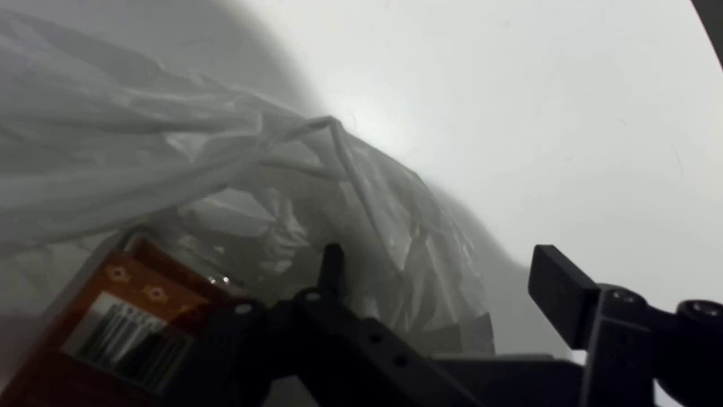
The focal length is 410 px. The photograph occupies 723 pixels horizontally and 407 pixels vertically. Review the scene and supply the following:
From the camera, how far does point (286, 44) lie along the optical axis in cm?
18.2

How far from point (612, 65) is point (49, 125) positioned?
315 mm

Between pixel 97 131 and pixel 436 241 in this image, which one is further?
pixel 436 241

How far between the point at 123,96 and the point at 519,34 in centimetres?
21.1

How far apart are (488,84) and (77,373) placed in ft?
0.724

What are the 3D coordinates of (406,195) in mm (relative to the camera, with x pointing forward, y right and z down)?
(200, 20, -5)

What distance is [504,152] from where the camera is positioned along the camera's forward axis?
23.6 cm

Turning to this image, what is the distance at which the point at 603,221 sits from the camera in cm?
27.3

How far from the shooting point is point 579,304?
129mm

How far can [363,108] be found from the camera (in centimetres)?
19.7

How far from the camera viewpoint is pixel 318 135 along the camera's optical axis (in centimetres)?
18.3

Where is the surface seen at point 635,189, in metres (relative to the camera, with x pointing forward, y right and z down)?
(0.288, 0.188, -0.012)

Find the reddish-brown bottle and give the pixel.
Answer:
(127, 333)

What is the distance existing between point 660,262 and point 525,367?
0.888 ft

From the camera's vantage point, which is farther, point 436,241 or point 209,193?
point 436,241

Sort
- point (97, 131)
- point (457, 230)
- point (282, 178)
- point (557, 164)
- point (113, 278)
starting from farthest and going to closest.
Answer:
1. point (557, 164)
2. point (457, 230)
3. point (282, 178)
4. point (97, 131)
5. point (113, 278)

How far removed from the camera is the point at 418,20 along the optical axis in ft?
0.699

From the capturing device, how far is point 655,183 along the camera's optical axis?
0.299 metres
